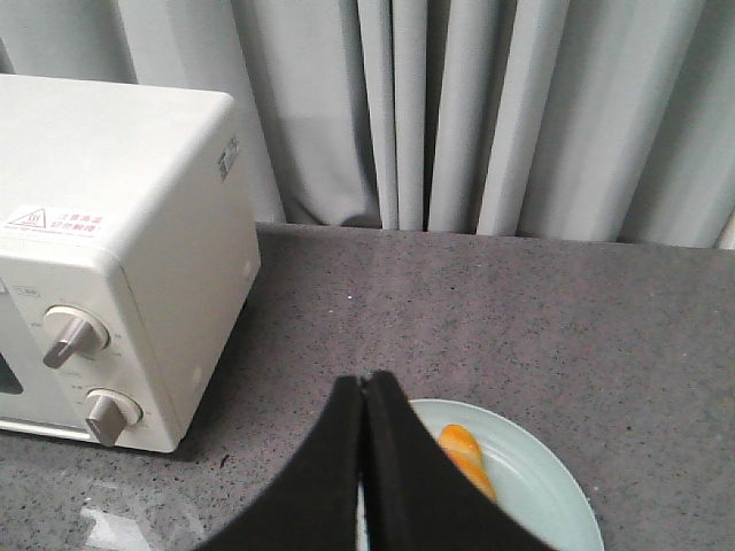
<question>Tell me the distance from the viewpoint to the bread at (x=466, y=457).</question>
<answer>In this image, the depth of the bread at (x=466, y=457) is roughly 395 millimeters.</answer>
<question>What's the camera's distance to the spot at pixel (x=293, y=139)?</question>
<answer>Looking through the camera, the spot at pixel (x=293, y=139) is about 621 millimeters away.</answer>
<question>Say how far the bread at (x=466, y=457) is from the spot at pixel (x=436, y=214).</question>
<answer>From the bread at (x=466, y=457) to the spot at pixel (x=436, y=214) it is 311 millimeters.</answer>
